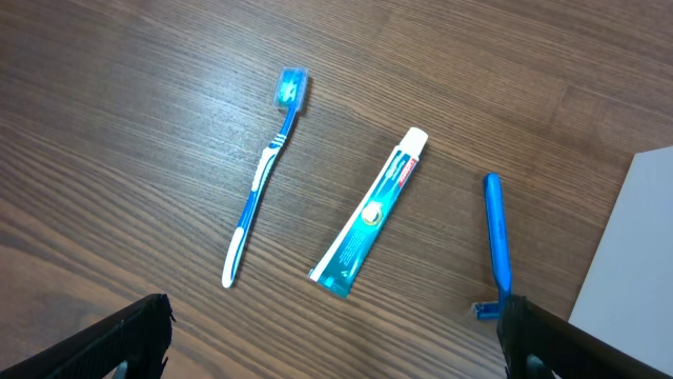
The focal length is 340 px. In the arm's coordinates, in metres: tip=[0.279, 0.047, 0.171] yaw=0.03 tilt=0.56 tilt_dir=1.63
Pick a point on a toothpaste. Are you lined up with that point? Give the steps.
Toothpaste: at (334, 270)
Spot straight below the gripper: (339, 256)
Offset right in the picture ≈ -0.003 m
Offset up in the picture ≈ -0.011 m
Picture right, in the arm's axes = (cos(yaw), sin(yaw)) = (cos(0.03), sin(0.03)) = (1.000, 0.030)
Picture up, in the arm's axes = (-sin(yaw), cos(yaw)) = (-0.030, 1.000)
Move = offset right × picture right + offset up × picture up = -0.003 × (1.000, 0.030) + (-0.011) × (-0.030, 1.000) = (-0.003, -0.011) m
Target = tip + move = (0.279, 0.047) + (-0.003, -0.011) = (0.276, 0.036) m
Distance to move = √((-0.003)² + (-0.011)²) = 0.011 m
Lined up (within 0.02 m)? 0.011 < 0.02, so yes
